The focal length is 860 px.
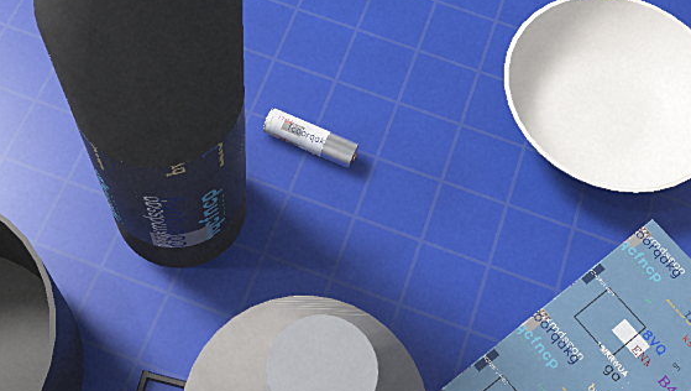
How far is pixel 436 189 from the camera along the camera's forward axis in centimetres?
59.9

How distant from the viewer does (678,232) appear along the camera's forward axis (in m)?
0.605

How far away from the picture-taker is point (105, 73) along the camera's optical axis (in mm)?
343

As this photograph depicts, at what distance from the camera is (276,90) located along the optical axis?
2.028 ft

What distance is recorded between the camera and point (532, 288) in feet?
1.894

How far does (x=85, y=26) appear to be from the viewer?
0.332m

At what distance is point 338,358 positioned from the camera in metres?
0.231

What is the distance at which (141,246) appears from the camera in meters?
0.535

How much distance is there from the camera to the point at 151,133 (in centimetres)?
38.4

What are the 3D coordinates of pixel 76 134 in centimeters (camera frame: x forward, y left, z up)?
(58.9, 18.7, 4.2)

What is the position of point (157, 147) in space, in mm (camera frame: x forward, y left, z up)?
(398, 88, 22)

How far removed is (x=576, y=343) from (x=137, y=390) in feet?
0.864

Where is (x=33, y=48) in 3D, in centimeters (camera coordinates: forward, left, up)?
(61.2, 22.5, 10.6)
